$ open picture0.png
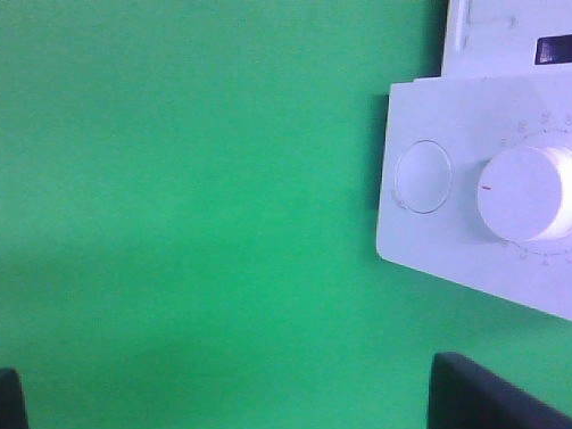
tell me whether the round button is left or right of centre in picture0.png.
right
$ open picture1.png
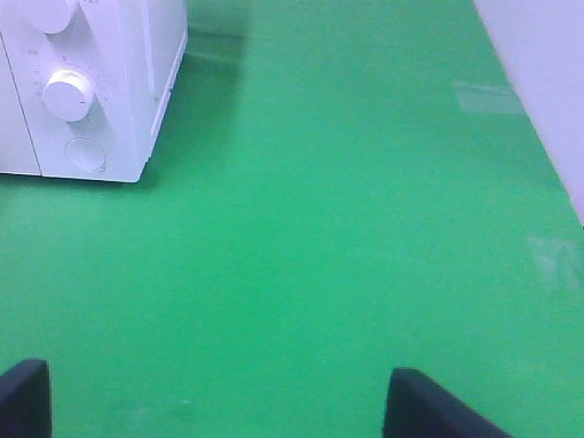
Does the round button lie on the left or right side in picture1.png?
left
